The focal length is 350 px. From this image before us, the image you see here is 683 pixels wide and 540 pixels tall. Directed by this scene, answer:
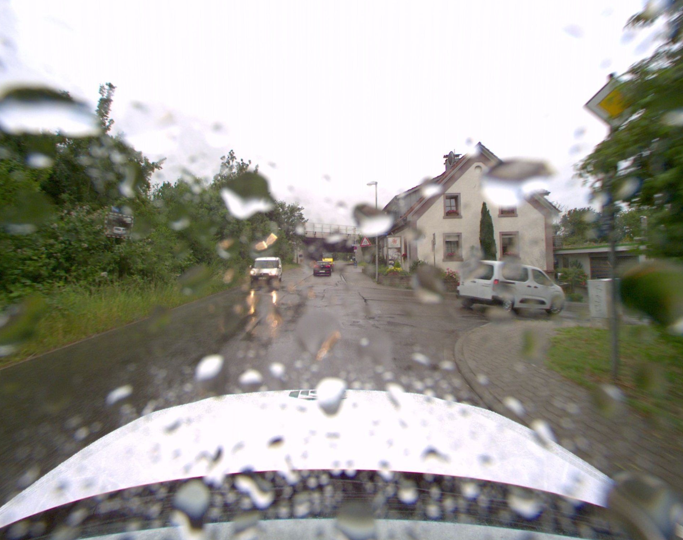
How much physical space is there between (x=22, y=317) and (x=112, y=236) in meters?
4.67

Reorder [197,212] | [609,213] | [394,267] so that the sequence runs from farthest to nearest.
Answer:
[197,212]
[394,267]
[609,213]

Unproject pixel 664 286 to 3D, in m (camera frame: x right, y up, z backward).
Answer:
(3.01, -0.14, -3.55)

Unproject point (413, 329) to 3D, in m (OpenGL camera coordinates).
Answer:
(1.57, -1.30, -8.09)

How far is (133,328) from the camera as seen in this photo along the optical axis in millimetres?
8885

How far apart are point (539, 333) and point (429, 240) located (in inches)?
654

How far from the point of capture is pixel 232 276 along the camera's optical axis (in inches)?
778

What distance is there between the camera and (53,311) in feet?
20.5

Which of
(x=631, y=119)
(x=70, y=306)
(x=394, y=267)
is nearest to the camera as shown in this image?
(x=631, y=119)

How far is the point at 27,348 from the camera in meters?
5.49

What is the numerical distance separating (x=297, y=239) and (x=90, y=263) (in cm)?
6713

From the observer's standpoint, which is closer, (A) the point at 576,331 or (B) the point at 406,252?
(A) the point at 576,331

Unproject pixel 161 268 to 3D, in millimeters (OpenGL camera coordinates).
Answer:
(-6559, 64, -12131)

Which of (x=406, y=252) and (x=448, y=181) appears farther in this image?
(x=406, y=252)

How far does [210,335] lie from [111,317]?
9.89 feet

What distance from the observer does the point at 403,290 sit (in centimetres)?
1901

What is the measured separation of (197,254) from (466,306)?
12727mm

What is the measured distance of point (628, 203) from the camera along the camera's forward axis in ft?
11.7

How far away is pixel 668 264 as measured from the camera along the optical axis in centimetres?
310

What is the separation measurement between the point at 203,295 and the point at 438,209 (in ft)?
53.0

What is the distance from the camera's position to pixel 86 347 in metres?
7.05

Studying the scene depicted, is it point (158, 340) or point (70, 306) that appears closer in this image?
point (70, 306)

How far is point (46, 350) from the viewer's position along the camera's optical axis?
5865 mm
